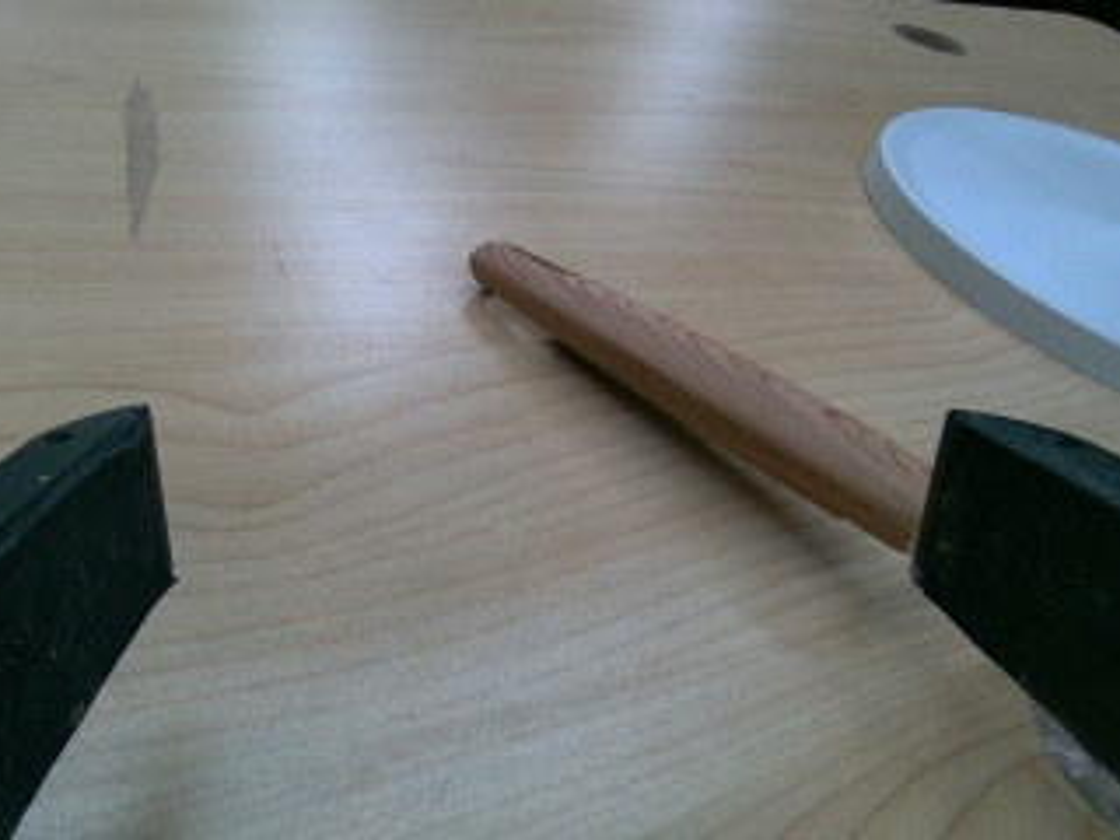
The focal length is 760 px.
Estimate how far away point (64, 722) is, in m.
0.070
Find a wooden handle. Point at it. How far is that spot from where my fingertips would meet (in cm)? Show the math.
Where the fingertips would meet: at (530, 433), depth ≈ 11.2 cm
Wooden handle: at (852, 470), depth ≈ 14.3 cm
Ahead = object depth - fingertip depth = 14.3 - 11.2 = 3.1 cm
Right of the fingertips ≈ 6.4 cm
Down from the fingertips ≈ 0.8 cm
Total distance = sqrt(ahead^2 + right^2 + down^2) = sqrt(3.1^2 + 6.4^2 + 0.8^2) = 7.2 cm
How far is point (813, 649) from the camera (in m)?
0.141
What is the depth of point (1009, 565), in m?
0.082
